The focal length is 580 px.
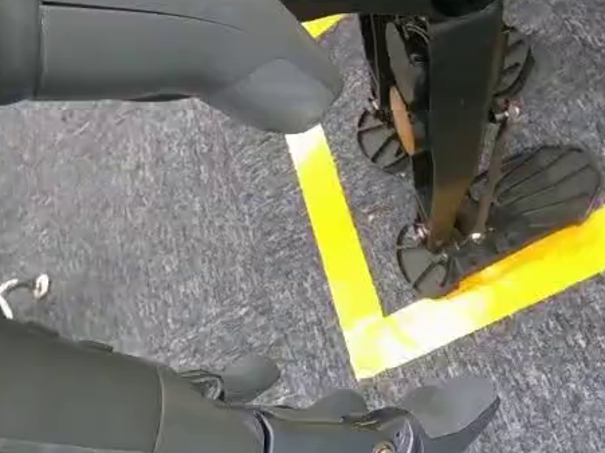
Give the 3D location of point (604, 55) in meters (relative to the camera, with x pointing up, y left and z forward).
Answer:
(0.188, -0.331, 0.618)

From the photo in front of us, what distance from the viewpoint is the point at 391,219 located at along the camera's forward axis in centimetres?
73.2

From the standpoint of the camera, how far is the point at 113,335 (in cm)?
97.2

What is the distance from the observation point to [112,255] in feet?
3.386

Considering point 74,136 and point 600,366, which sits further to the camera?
point 74,136

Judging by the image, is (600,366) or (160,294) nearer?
(600,366)

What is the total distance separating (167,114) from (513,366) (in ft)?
2.434

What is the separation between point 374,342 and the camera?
0.690 m

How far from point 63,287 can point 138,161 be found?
10.67 inches

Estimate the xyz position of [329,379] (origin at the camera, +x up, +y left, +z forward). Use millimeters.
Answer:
(-191, -34, 716)

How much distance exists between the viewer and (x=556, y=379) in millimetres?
557

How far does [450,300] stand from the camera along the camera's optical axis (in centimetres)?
64.9

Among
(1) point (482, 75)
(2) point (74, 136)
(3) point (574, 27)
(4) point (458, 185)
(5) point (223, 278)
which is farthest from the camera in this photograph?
(2) point (74, 136)

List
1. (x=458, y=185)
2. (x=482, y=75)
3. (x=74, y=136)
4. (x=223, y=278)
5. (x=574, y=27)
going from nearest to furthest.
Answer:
(x=482, y=75), (x=458, y=185), (x=574, y=27), (x=223, y=278), (x=74, y=136)

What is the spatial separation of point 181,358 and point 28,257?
490mm

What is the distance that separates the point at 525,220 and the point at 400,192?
173 mm

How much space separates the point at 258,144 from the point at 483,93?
54.6cm

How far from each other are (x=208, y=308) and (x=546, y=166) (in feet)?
1.681

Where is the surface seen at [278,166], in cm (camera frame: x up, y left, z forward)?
(8.8, 3.4, 87.0)

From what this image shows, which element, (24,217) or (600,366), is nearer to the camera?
(600,366)

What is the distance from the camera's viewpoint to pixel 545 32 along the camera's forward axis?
66.7cm

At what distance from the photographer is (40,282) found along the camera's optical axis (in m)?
1.130

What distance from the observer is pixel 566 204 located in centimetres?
59.1
